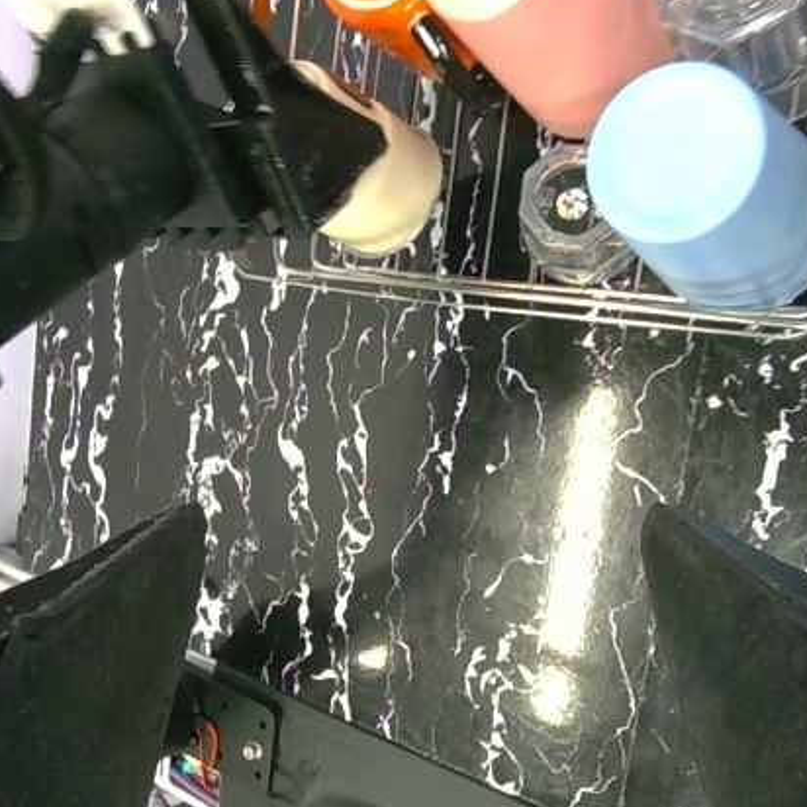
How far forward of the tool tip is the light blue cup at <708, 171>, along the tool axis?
141 mm
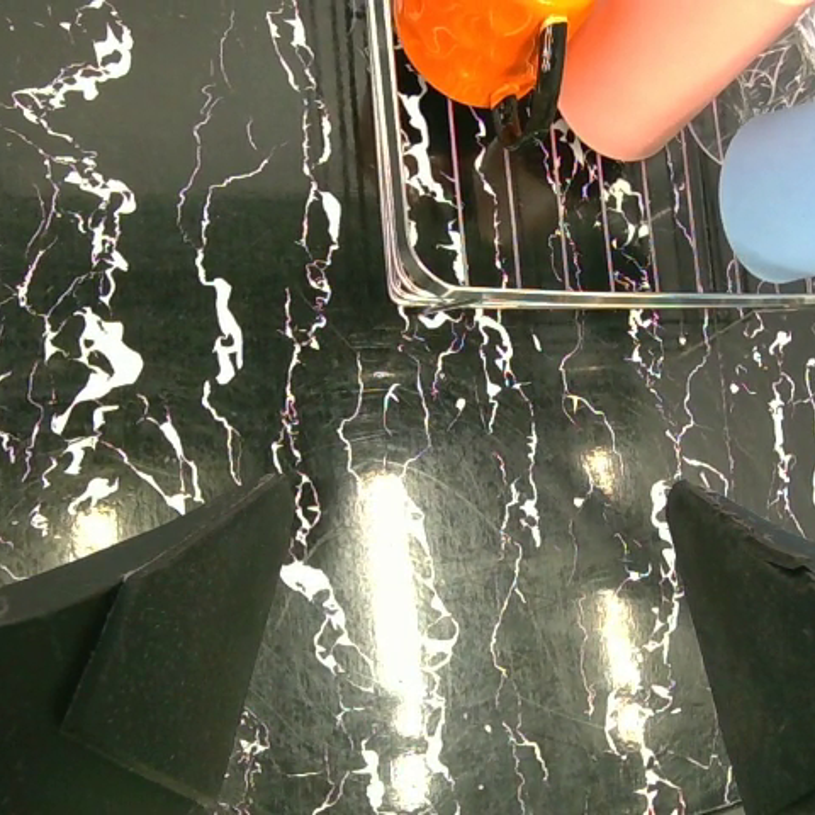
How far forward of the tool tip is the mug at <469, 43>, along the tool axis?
253 mm
